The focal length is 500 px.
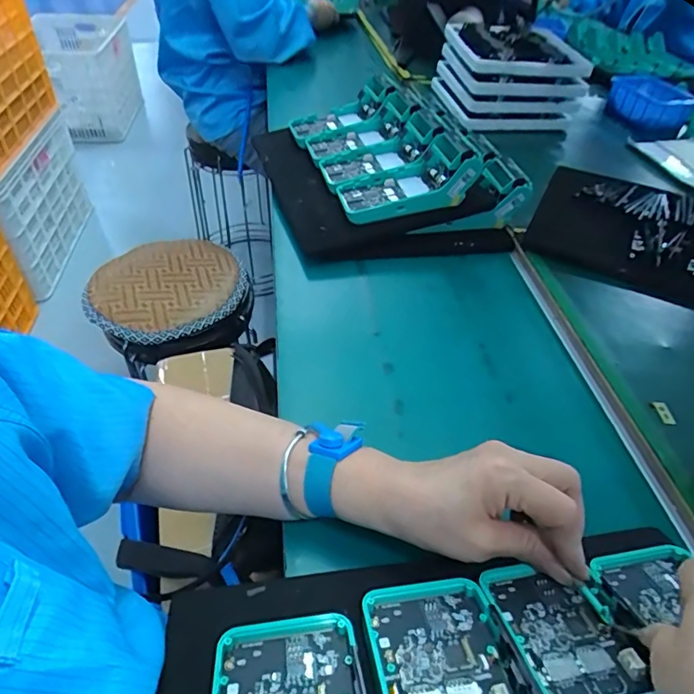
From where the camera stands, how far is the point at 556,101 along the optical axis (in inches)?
34.30

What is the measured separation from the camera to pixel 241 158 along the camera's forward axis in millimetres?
1308

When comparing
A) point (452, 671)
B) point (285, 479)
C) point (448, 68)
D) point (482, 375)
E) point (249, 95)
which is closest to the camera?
point (452, 671)

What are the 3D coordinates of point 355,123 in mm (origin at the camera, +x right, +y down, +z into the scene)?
(13, -352, 781)

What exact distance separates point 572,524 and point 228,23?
1.195m

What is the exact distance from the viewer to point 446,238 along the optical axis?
25.10 inches

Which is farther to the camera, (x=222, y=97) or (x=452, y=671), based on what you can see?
(x=222, y=97)

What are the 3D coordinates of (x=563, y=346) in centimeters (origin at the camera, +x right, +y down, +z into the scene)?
(22.1, 0.0, 50.7)

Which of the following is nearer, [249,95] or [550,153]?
[550,153]

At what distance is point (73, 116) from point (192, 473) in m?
2.574

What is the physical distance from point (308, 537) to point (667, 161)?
3.018ft

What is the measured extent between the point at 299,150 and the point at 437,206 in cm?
26.5

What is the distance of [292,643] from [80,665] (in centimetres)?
11.6

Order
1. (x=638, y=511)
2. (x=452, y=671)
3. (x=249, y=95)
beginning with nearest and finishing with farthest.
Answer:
(x=452, y=671)
(x=638, y=511)
(x=249, y=95)

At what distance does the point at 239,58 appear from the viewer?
3.656ft

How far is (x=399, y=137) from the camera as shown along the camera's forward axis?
694mm

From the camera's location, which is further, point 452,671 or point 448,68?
point 448,68

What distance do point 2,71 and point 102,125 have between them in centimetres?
100.2

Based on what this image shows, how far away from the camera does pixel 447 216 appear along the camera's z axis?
0.627m

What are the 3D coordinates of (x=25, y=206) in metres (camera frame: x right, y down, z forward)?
(-0.969, -0.424, 1.492)

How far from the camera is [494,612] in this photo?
0.928 ft

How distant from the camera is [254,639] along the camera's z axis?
272 mm

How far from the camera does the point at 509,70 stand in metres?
0.805
